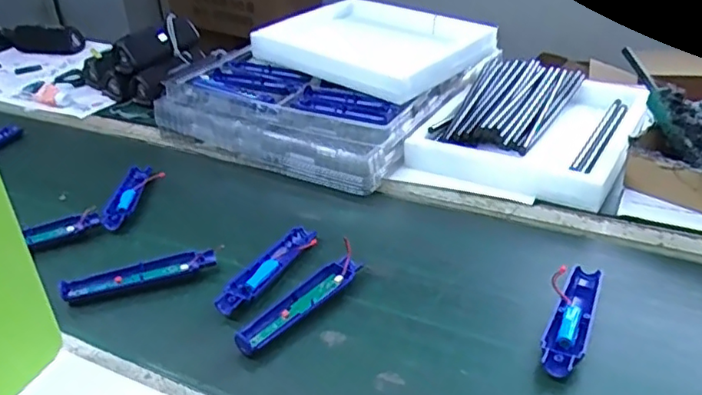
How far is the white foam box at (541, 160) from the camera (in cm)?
96.7
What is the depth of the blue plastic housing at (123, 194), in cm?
87.4
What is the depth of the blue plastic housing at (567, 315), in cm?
61.2
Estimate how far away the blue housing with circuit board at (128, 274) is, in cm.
71.2
